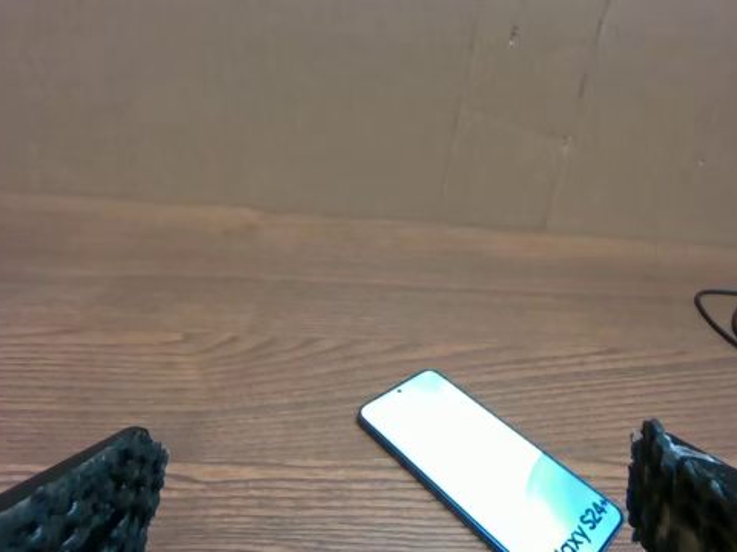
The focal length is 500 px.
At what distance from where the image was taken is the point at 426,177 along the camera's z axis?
0.61 m

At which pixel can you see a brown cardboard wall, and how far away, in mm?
(399,108), 570 mm

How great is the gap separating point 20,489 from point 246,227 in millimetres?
507

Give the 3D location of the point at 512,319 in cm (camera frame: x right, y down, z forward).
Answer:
(13.4, 4.1, 45.8)

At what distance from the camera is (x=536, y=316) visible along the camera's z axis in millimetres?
465

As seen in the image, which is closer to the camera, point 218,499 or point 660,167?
point 218,499

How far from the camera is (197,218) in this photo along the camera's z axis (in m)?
0.57

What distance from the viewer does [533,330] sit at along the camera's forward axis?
44.6 centimetres

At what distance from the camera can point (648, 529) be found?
85 millimetres

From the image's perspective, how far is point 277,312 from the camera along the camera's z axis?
0.43 meters

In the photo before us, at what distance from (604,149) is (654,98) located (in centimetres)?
8.1

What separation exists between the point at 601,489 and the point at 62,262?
1.553 ft

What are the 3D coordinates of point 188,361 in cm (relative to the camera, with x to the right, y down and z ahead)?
(-12.9, 6.1, 36.6)

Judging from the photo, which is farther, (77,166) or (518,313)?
(77,166)

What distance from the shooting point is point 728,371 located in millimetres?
419

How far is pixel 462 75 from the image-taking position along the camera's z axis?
55.8 centimetres

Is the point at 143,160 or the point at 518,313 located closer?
the point at 518,313

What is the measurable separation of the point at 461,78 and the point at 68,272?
442 millimetres
